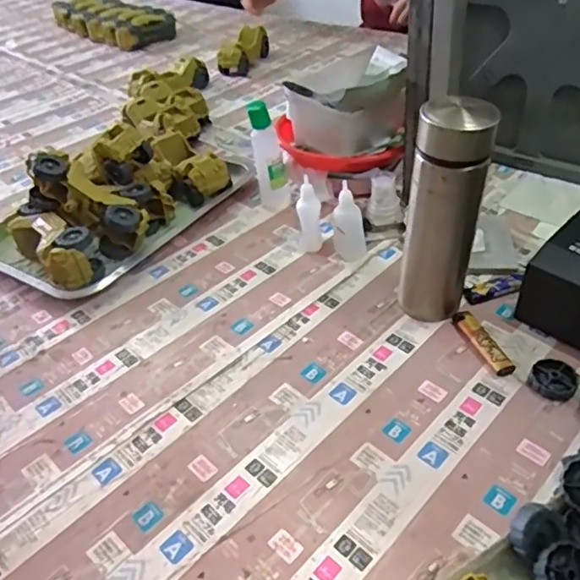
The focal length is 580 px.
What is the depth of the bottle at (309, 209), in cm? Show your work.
Edges: (306, 174), (311, 252)
Real span: about 9.1 cm
Apparent span = sqrt((311 - 306)^2 + (252 - 174)^2) = 78 px
Depth = focal length * real span / apparent span = 580 * 9.1 / 78 = 67.7 cm
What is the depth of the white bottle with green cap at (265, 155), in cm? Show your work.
Edges: (257, 99), (278, 210)
Real span: about 14.5 cm
Apparent span = sqrt((278 - 257)^2 + (210 - 99)^2) = 113 px
Depth = focal length * real span / apparent span = 580 * 14.5 / 113 = 74.4 cm
